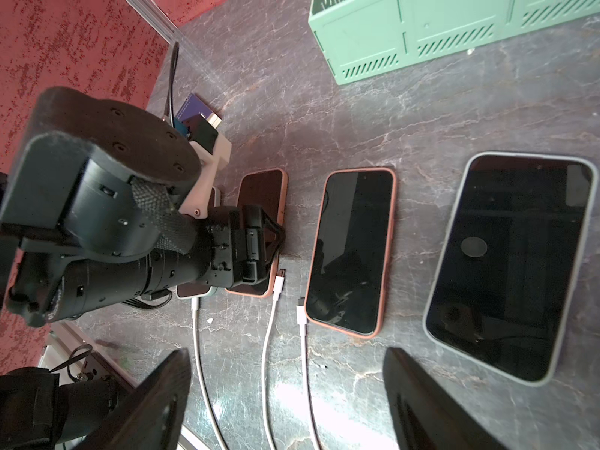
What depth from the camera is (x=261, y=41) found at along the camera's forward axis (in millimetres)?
444

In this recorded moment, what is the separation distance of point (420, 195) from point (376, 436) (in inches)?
7.64

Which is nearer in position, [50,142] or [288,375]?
[50,142]

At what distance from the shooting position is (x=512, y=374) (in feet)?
0.59

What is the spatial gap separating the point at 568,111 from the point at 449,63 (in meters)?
0.11

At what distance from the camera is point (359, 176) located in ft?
0.88

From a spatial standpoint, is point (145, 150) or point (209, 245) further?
point (209, 245)

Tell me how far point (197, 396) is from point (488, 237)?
337 millimetres

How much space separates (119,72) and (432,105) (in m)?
0.72

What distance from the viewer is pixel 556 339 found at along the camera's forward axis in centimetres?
17.4

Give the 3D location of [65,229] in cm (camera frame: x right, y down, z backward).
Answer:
(-12.1, 0.2, -12.2)

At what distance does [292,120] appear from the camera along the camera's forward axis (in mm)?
353

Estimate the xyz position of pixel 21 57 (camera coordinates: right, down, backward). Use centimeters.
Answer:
(-54.7, -30.7, -45.1)

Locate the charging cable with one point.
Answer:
(302,317)

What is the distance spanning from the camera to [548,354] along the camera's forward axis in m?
0.17

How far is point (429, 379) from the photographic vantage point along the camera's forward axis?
8.1cm

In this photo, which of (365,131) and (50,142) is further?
(365,131)

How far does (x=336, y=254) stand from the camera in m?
0.26
